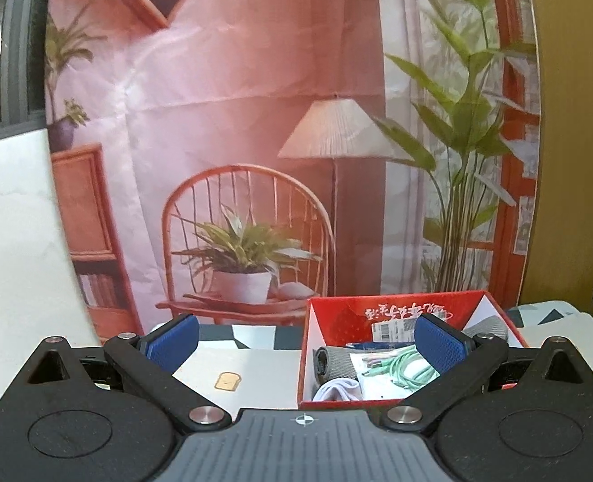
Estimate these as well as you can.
Query: Out of point (x=66, y=261) and point (x=153, y=382), which one is the farther away? Reply in plain English.
Result: Point (x=66, y=261), by depth.
Query: How far does point (x=407, y=334) lie from the point of view of this shot in millimetres? Reply in plain English.
Result: It's 500mm away.
Query: depth from camera for point (x=152, y=122)
Report lengths in millimetres. Reply in plain English.
Result: Roughly 627mm from the viewpoint.
Query: Work out how much farther point (x=45, y=209) lies from the camera than point (x=343, y=323) does. Report lengths in millimetres. Reply in plain English.
Result: Point (x=45, y=209) is 276mm farther back.
Query: Camera distance of point (x=534, y=96) in millimetres? Reply in plain English.
Result: Close to 540mm.
Query: I'm wondering how far point (x=534, y=96) is from point (x=343, y=323). Report lengths in millimetres. Reply in plain English.
Result: Estimated: 625mm.
